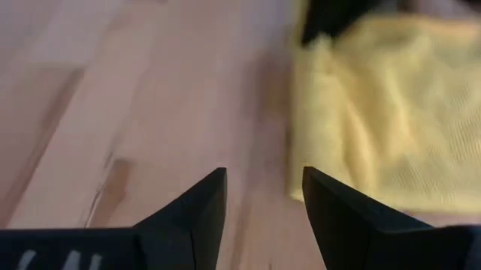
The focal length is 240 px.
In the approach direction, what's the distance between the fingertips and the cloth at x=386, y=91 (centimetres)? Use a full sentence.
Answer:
In the pointing direction, the distance still to close between the jaws and the cloth at x=386, y=91 is 7.3 cm.
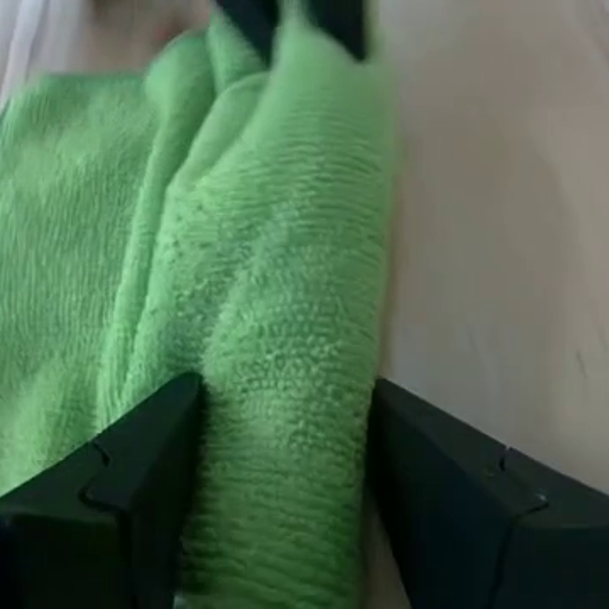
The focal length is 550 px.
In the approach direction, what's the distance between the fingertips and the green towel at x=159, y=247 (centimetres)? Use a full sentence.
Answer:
In the pointing direction, the distance still to close between the jaws and the green towel at x=159, y=247 is 2.1 cm.
